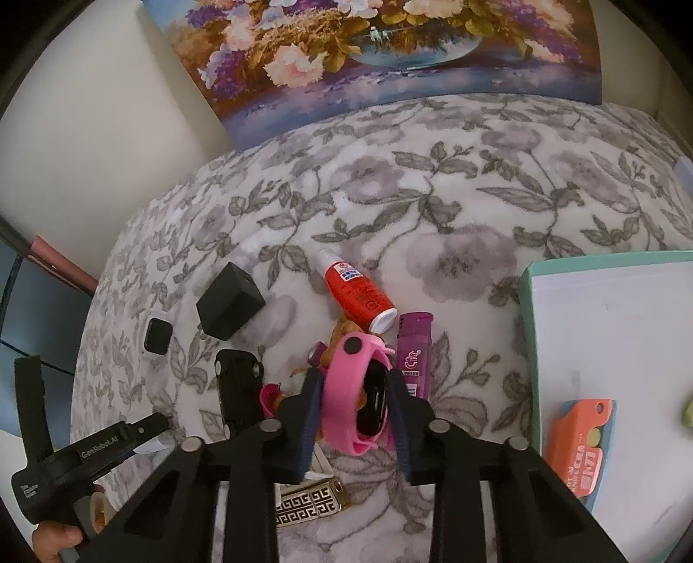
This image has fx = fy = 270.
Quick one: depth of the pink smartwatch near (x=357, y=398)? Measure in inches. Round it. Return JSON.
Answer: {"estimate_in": 4}
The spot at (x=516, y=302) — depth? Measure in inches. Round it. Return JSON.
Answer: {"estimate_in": 6}
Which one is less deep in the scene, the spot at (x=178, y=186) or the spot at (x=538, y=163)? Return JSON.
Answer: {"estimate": "spot at (x=538, y=163)"}
